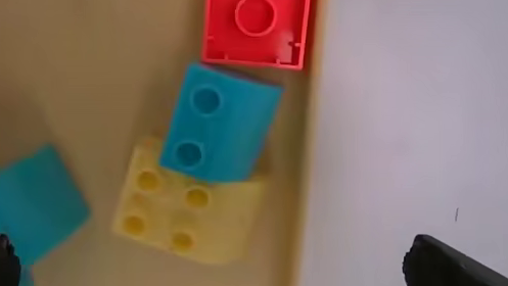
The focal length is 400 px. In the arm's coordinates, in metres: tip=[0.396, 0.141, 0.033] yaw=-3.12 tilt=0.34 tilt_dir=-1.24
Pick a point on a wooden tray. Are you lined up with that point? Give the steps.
Wooden tray: at (293, 283)
Where the gripper would land: (219, 203)
Gap right in the picture ≈ 0.027 m
Gap up in the picture ≈ -0.040 m
Picture right, in the arm's axes = (cos(yaw), sin(yaw)) = (cos(-3.12), sin(-3.12)) = (-1.000, -0.022)
Picture up, in the arm's axes = (-sin(yaw), cos(yaw)) = (0.022, -1.000)
Move = gap right × picture right + gap up × picture up = 0.027 × (-1.000, -0.022) + (-0.040) × (0.022, -1.000) = (-0.028, 0.039) m
Goal = tip + move = (0.396, 0.141) + (-0.028, 0.039) = (0.368, 0.180) m
Distance to move = √((-0.028)² + 0.039²) = 0.048 m
Lined up (within 0.02 m)? 0.048 ≥ 0.02, so no
